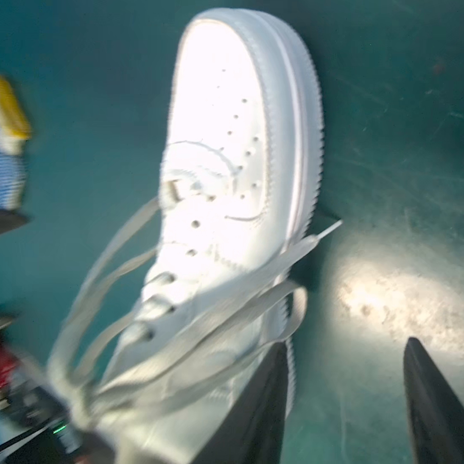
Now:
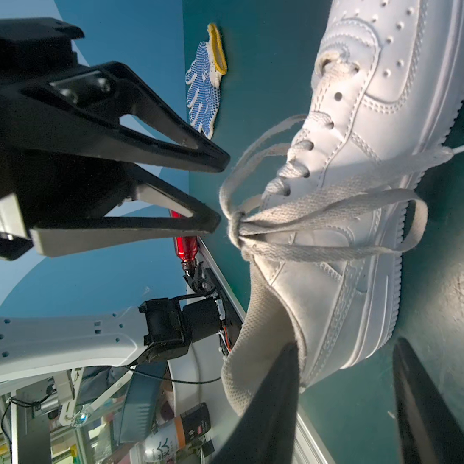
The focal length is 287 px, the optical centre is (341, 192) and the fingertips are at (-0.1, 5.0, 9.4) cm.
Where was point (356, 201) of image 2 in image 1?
[233, 319]
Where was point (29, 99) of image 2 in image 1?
out of view
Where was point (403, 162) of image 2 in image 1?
[275, 263]
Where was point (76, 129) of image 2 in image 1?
out of view
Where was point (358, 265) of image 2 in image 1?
[248, 372]
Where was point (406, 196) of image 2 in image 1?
[283, 292]
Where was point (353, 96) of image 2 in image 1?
[213, 222]
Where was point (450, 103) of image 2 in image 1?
[307, 200]
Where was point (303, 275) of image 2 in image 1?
[186, 417]
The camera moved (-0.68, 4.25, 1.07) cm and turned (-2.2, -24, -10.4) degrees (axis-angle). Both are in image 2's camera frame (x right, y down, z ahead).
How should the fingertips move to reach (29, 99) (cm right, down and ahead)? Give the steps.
Same point in image 1: out of view, so can't triangulate
Estimated depth ~ 10.9 cm
Right of the camera ~ -11.9 cm
Down from the camera ~ -3.3 cm
From the fingertips = (right, down, depth) - fingertips = (-11.9, -3.3, 10.9) - (-0.1, 5.0, 9.4) = (-11.8, -8.3, 1.5) cm
Is that point where the fingertips would close? no
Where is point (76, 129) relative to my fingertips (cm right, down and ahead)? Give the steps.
Same point in image 1: out of view, so can't triangulate
Estimated depth ~ 12.2 cm
Right of the camera ~ -11.3 cm
Down from the camera ~ -2.5 cm
From the fingertips = (right, down, depth) - fingertips = (-11.3, -2.5, 12.2) - (-0.1, 5.0, 9.4) = (-11.2, -7.5, 2.8) cm
Is that point where the fingertips would close? no
